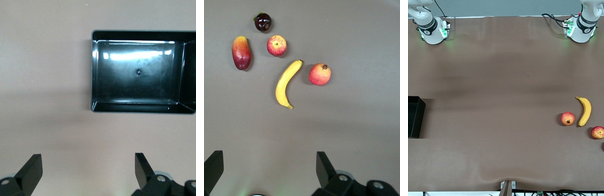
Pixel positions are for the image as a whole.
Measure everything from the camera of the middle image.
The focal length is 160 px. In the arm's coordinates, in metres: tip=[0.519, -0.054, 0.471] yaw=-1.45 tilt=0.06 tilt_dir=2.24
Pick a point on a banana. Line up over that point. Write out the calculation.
Banana: at (285, 83)
Going straight down, the gripper lands at: (282, 102)
Gap right in the image ≈ 0.012 m
Gap up in the image ≈ 0.072 m
Image right, in the arm's axes = (cos(yaw), sin(yaw)) = (cos(-1.45), sin(-1.45)) = (0.121, -0.993)
Image up, in the arm's axes = (-sin(yaw), cos(yaw)) = (0.993, 0.121)
Move = gap right × image right + gap up × image up = 0.012 × (0.121, -0.993) + 0.072 × (0.993, 0.121) = (0.073, -0.003) m
Goal = tip + move = (0.519, -0.054) + (0.073, -0.003) = (0.592, -0.057) m
Distance to move = √(0.073² + (-0.003)²) = 0.073 m
Lined up already (within 0.02 m)? 0.073 ≥ 0.02, so no
